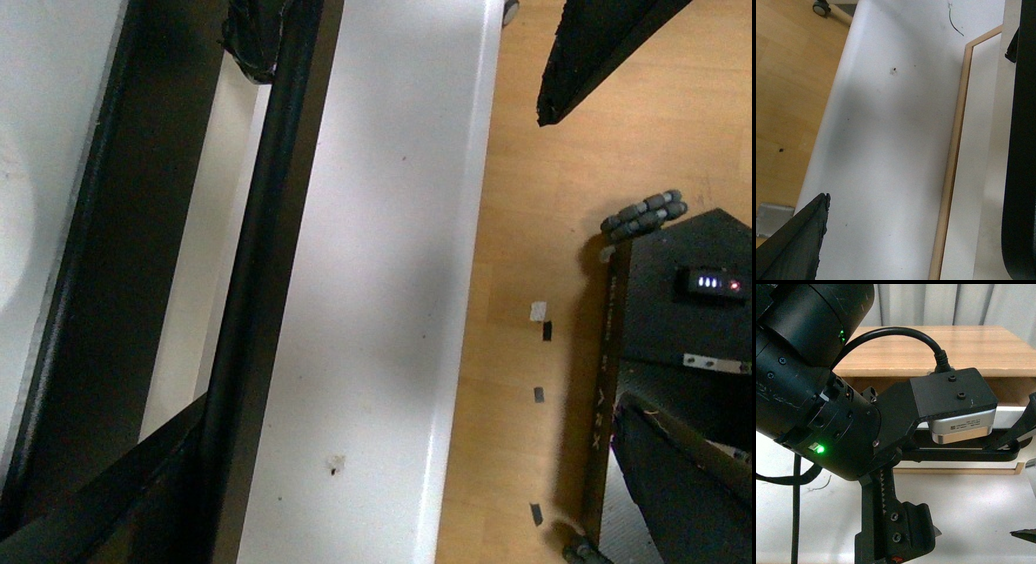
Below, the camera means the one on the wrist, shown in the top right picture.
### What's the range from the camera to the white table seen at (889, 146), in millimeters? A rough figure will do. Digits only.
243

### How far are the white table seen at (889, 146) and point (936, 123) from each other, in millimeters? A rough figure will do. Digits only.
73

### Which one is farther, camera-wise: point (865, 162) or point (963, 66)?
point (963, 66)

### What distance is point (920, 146) from the camera at, in millimeters? A rough figure will do. Digits only.
265

### What distance is point (897, 181) from the camera at, in millimeters? A rough figure will do. Digits only.
243

### Depth to point (886, 123), please. (in millimeters) A rough figure will do. Digits only.
244

### Would you say point (936, 123) sits under 500 millimeters away from the camera?
Yes.

### Give me the range from the camera to point (917, 52). (in millimeters) A rough figure will do. Digits only.
277

